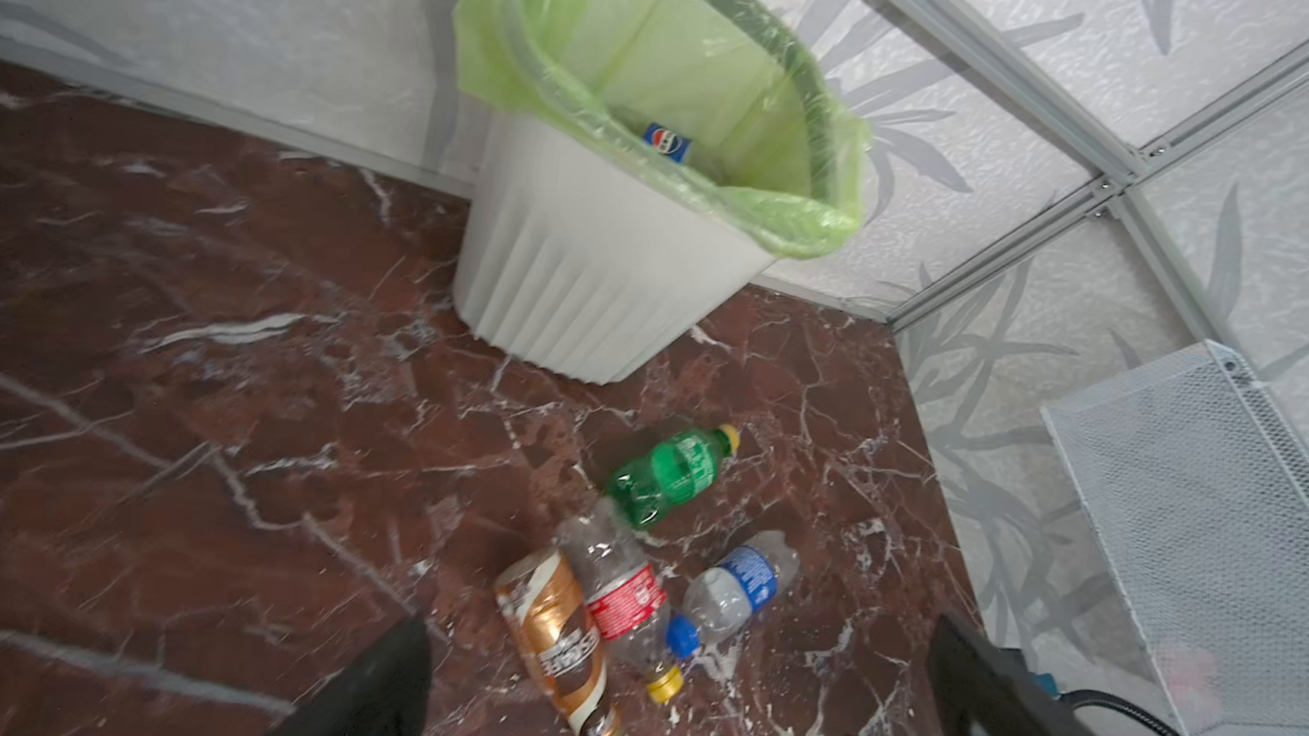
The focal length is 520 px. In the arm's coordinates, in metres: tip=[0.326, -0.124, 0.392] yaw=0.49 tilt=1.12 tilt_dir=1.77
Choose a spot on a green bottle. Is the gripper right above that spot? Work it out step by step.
Green bottle: at (664, 478)
Going straight down, the gripper lands at: (401, 696)
Error right in the image ≈ 0.178 m
Error up in the image ≈ 0.164 m
Image right, in the arm's axes = (cos(yaw), sin(yaw)) = (cos(0.49), sin(0.49)) = (0.882, 0.471)
Image up, in the arm's axes = (-sin(yaw), cos(yaw)) = (-0.471, 0.882)
Move = error right × image right + error up × image up = 0.178 × (0.882, 0.471) + 0.164 × (-0.471, 0.882) = (0.080, 0.228) m
New position = tip + move = (0.326, -0.124) + (0.080, 0.228) = (0.406, 0.104) m
Distance to move = √(0.080² + 0.228²) = 0.242 m
Lined up (within 0.02 m)? 0.242 ≥ 0.02, so no
